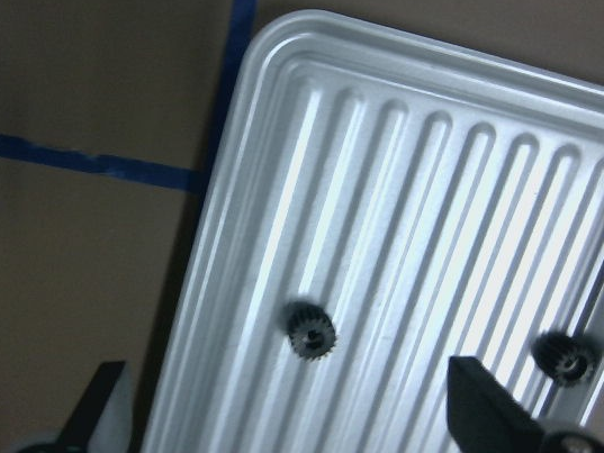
Depth-wise, along the approach, the gear near (309, 328) lies in front of the fingers by 7 centimetres.
Measured against the claw, the gear near (309, 328) lies right.
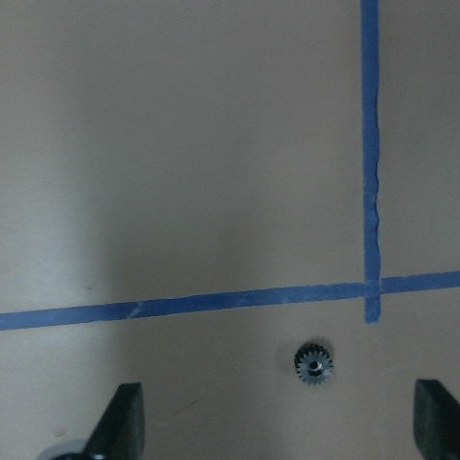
Depth-wise, along the approach, the gear near (311, 359) lies in front of the fingers by 10 centimetres.
Measured against the claw, the gear near (311, 359) lies right.
